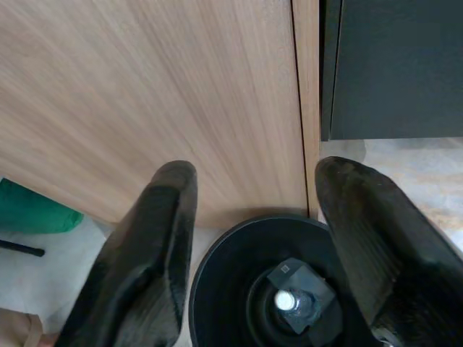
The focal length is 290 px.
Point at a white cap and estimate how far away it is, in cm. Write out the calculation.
Position in the image: (285, 300)
Edges: (274, 300), (295, 300)
Span in pixels = 295 - 274 = 21 px
Real span ≈ 4.6 cm
Distance from the camera = focal length × real span / span in pixels = 290 × 4.6 / 21 = 63.5 cm
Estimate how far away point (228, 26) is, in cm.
18.5
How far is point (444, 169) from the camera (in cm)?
75.8
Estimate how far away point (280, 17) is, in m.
0.175
